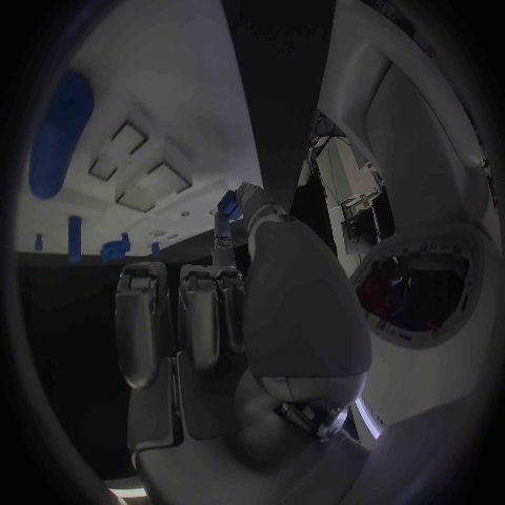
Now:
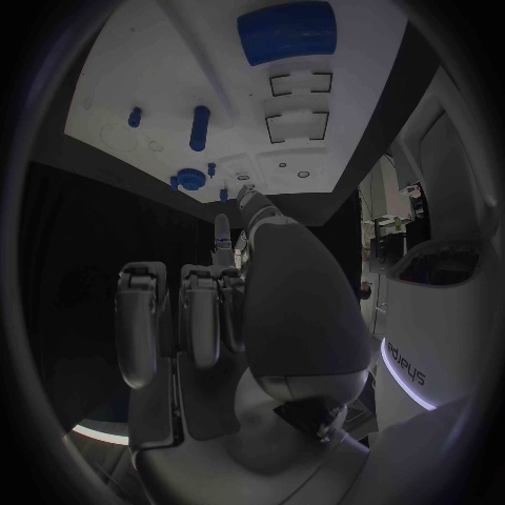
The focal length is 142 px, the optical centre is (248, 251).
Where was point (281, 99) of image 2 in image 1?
[115, 178]
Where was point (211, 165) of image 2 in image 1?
[124, 235]
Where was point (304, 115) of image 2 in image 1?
[146, 178]
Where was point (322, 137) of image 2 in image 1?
[189, 184]
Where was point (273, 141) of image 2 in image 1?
[144, 211]
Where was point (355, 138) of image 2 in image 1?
[247, 153]
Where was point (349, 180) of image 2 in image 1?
[279, 192]
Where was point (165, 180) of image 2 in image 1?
[98, 254]
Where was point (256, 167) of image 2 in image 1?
[163, 223]
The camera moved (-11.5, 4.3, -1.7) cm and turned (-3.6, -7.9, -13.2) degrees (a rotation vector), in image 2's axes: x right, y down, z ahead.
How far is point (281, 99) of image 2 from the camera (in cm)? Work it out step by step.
In image 1: (115, 178)
Lens distortion: too large to triangulate
Depth ≈ 10.6 cm
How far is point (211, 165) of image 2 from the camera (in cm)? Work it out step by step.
In image 1: (124, 235)
Lens distortion: too large to triangulate
Depth ≈ 23.6 cm
